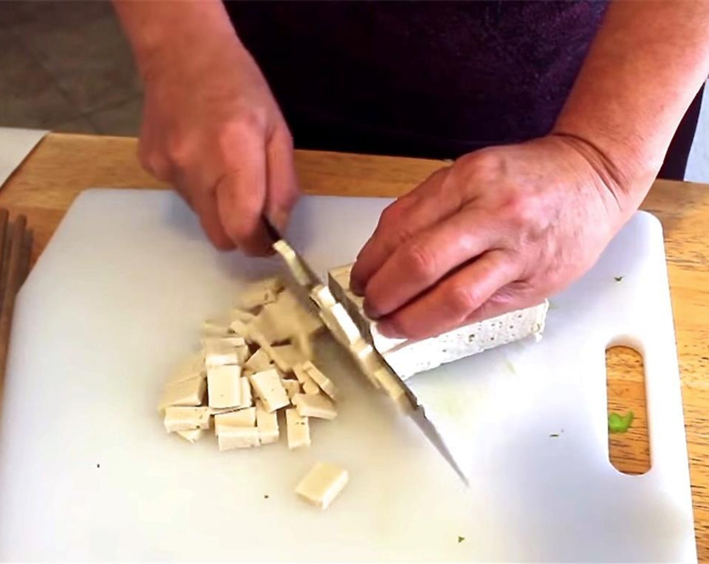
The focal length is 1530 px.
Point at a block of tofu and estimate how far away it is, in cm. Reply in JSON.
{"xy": [439, 344], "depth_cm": 85.4}
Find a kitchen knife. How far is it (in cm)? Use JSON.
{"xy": [308, 285], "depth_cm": 88.6}
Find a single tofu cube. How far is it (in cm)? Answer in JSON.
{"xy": [323, 484], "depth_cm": 81.8}
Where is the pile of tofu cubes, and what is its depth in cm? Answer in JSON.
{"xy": [252, 374], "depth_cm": 85.3}
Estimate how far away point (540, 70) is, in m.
0.993
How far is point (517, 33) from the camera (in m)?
0.968
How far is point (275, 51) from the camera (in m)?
1.026
